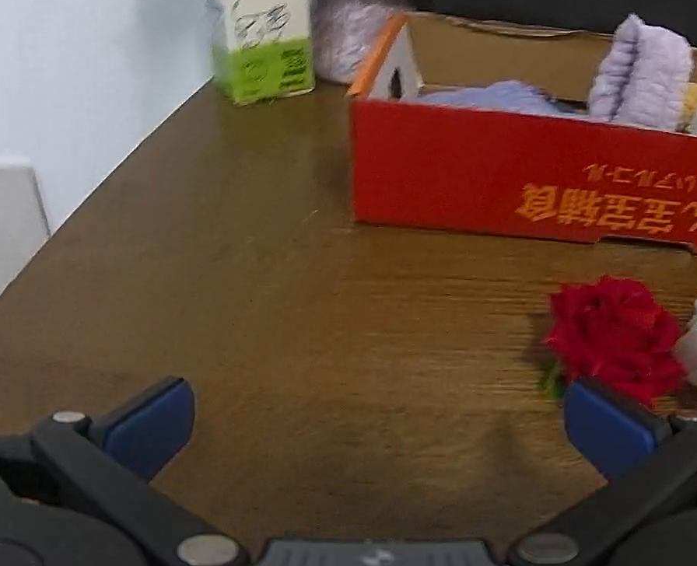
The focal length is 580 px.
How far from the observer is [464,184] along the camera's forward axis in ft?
0.922

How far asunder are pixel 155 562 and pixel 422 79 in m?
0.467

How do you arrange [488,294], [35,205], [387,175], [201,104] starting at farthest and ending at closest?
[35,205], [201,104], [387,175], [488,294]

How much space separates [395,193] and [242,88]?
0.753ft

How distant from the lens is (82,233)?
0.311 meters

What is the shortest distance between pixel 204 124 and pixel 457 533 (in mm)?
365

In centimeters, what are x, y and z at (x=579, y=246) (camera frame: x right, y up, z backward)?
(12.1, 1.8, -28.8)

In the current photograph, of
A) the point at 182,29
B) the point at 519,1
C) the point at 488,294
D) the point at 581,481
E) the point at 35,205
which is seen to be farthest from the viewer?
the point at 35,205

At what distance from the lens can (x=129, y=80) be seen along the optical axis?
25.58 inches

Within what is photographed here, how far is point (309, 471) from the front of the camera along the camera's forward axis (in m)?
0.190

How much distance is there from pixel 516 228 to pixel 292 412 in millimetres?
155

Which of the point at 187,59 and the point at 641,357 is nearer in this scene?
the point at 641,357

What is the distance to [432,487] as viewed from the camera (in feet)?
0.599

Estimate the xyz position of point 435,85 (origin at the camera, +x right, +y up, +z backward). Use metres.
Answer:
(0.073, 0.169, -0.472)

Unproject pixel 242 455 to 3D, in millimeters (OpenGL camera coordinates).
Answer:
(-37, -61, -195)

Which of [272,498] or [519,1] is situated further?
[519,1]

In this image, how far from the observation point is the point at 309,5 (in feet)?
1.444

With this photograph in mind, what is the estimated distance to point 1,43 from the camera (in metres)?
0.636

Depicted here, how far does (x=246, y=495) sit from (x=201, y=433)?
0.108 feet

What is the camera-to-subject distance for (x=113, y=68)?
64.1 centimetres

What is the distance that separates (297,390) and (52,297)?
141 mm

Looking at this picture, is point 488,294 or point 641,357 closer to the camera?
point 641,357

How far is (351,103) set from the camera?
0.879 feet
